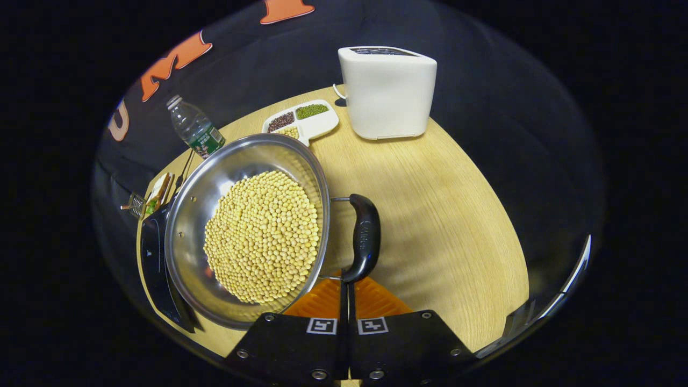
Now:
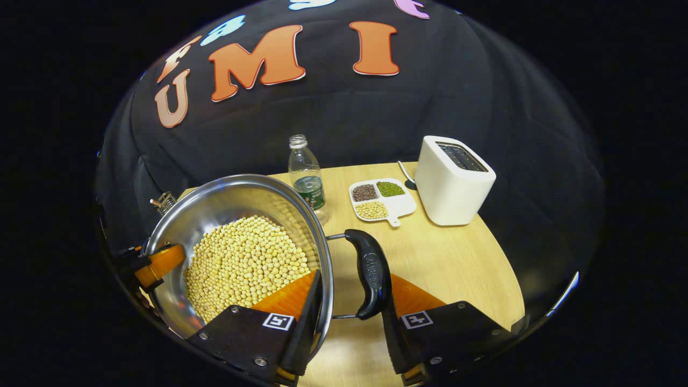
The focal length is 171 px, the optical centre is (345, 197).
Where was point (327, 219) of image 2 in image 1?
hidden
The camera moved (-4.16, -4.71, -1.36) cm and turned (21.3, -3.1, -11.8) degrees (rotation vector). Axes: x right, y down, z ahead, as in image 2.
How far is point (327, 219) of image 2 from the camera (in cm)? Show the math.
Same point in image 1: hidden, so can't triangulate
Depth ≈ 31.6 cm
